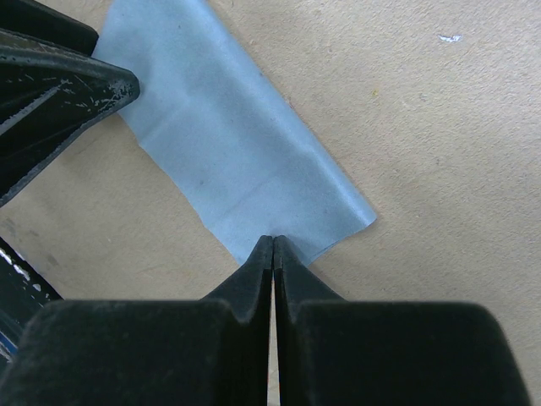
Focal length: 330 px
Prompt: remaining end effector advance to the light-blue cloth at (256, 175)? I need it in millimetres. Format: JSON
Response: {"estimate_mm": 22}

